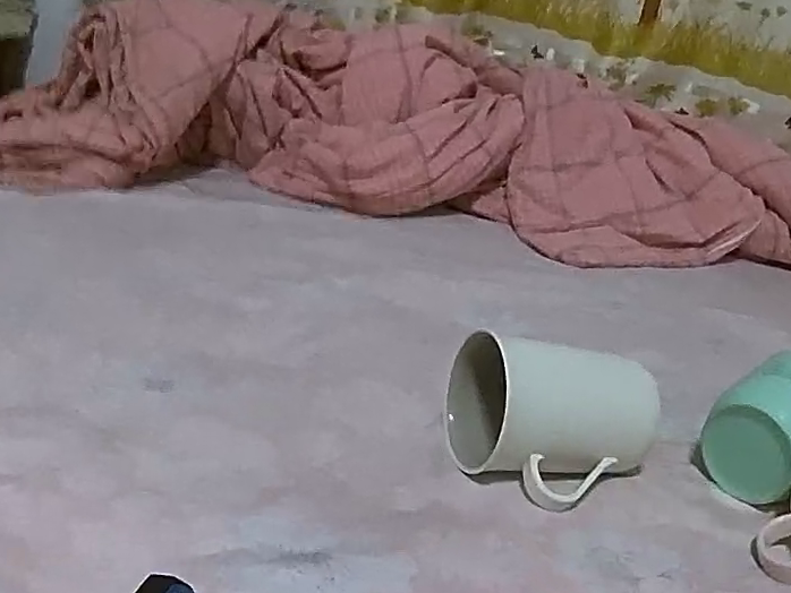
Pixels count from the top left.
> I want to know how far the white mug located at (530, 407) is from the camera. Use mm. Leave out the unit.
371
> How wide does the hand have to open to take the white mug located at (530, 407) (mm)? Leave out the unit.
89
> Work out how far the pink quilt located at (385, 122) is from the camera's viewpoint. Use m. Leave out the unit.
0.955
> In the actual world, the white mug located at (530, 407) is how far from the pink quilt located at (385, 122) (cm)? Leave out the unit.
72.3
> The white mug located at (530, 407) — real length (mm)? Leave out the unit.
127
